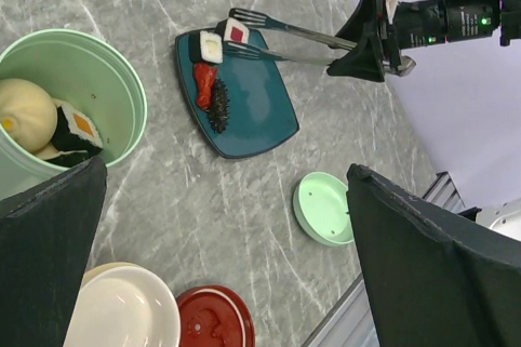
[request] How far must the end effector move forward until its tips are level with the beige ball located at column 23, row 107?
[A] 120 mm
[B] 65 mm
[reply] A
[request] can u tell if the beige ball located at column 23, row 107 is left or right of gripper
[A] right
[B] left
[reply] B
